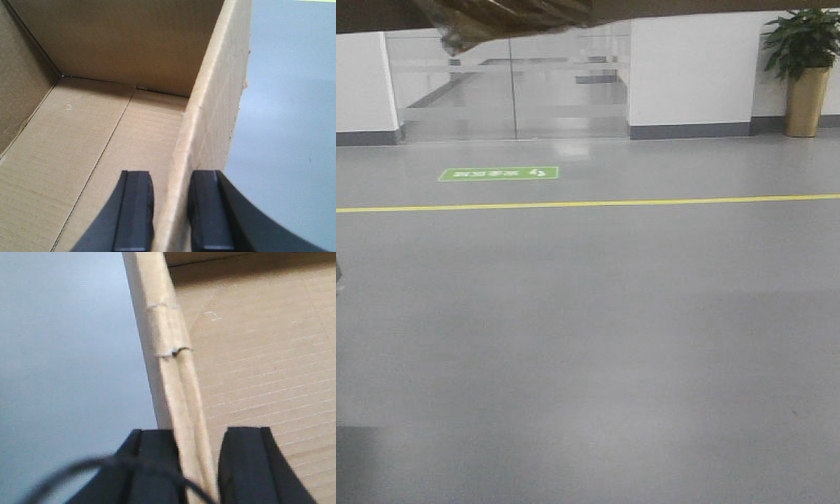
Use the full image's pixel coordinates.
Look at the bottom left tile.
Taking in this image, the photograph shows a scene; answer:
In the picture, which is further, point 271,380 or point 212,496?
point 271,380

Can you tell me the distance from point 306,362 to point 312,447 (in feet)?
0.23

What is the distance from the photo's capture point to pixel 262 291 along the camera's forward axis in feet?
1.13

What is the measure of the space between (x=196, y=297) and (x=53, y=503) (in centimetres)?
20.7

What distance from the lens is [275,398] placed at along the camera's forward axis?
0.31 metres

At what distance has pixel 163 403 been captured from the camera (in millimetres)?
111

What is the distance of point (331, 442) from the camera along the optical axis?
299mm

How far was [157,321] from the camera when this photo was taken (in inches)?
4.21

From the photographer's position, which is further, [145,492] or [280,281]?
[280,281]

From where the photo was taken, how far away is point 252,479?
0.09m

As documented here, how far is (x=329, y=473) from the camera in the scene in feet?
0.96

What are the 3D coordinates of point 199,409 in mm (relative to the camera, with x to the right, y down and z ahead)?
(8, 8, 102)

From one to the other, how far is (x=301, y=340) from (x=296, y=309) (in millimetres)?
31

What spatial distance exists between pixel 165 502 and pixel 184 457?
0.02 metres

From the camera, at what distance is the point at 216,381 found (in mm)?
312

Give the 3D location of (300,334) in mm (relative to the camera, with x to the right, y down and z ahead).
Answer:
(111, -36, 329)
